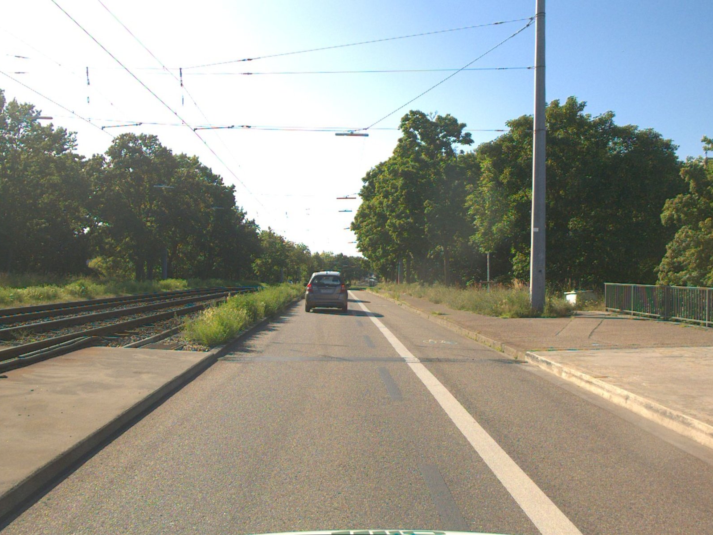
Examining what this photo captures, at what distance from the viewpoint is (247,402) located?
8328 millimetres

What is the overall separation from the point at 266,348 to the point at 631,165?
2661cm

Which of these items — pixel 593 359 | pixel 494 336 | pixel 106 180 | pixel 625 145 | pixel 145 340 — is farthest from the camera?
pixel 106 180

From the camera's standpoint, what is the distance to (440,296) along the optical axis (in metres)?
37.5

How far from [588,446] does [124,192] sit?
64.7 m

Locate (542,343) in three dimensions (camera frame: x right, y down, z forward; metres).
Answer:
(3.80, 1.47, 14.72)

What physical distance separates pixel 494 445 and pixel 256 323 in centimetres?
1298

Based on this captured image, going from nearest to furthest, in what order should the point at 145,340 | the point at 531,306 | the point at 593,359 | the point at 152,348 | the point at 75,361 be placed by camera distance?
the point at 75,361, the point at 593,359, the point at 152,348, the point at 145,340, the point at 531,306

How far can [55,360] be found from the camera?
10.1 metres

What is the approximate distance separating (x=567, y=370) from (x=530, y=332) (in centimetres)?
631

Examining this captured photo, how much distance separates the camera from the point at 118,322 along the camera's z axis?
55.8 ft

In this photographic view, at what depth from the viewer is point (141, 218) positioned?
6626cm

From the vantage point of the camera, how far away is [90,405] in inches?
289

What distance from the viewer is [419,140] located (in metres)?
44.3

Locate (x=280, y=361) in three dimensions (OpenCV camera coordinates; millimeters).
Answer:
(-1281, 1500, 12043)

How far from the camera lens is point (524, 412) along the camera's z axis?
8.09m

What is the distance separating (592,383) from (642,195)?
27092 millimetres

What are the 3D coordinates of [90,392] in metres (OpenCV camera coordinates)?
(-2.94, 1.32, 7.94)

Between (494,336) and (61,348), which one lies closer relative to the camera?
(61,348)

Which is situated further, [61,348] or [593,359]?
[593,359]

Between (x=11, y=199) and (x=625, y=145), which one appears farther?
(x=11, y=199)

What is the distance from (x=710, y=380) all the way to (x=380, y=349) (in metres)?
6.36

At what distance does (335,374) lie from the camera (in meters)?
10.7
